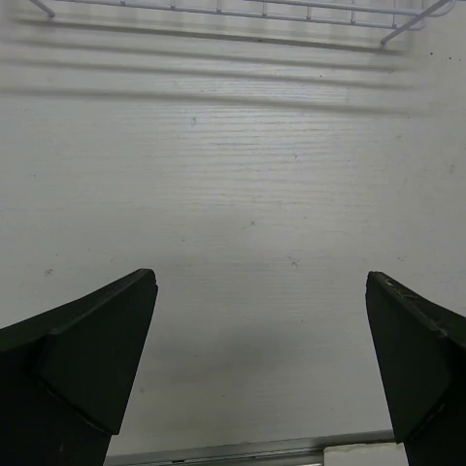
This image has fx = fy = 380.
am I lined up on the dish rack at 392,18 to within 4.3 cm nope
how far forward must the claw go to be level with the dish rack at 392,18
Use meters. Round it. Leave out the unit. 0.22
